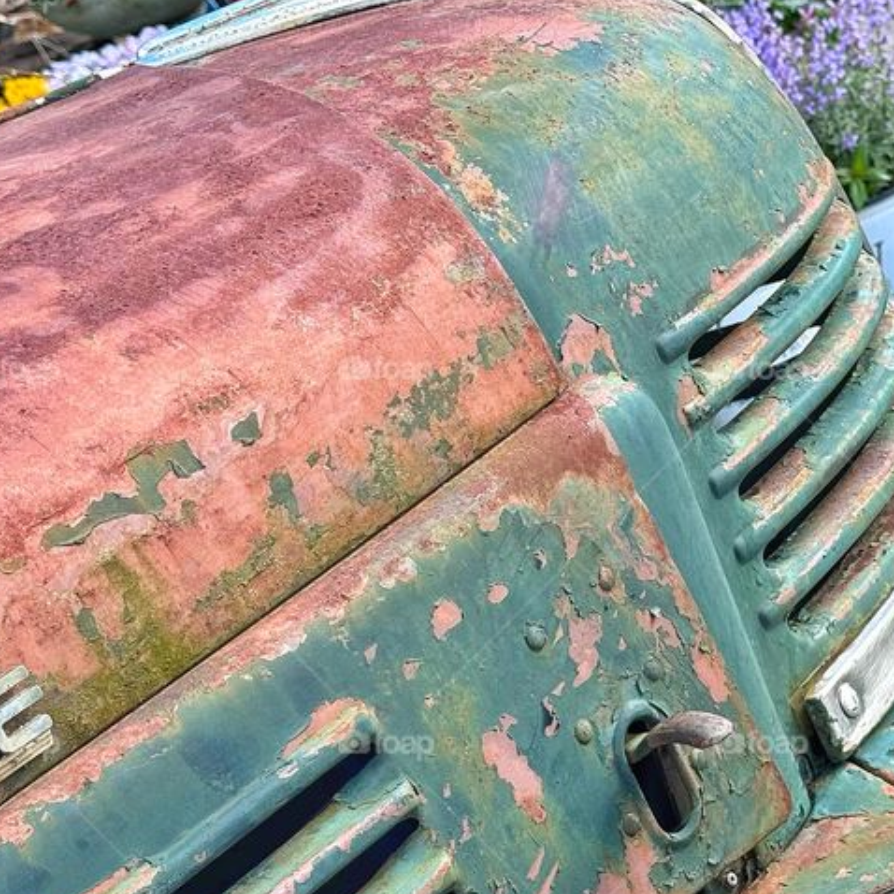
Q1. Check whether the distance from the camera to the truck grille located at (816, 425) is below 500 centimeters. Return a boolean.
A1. true

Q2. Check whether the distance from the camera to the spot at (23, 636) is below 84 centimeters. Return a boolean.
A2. false

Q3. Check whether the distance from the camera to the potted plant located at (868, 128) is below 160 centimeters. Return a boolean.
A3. false

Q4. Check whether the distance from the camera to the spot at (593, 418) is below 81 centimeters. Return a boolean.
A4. false

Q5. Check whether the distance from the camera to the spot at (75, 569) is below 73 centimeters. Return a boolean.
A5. false

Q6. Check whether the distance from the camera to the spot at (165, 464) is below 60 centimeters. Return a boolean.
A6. false

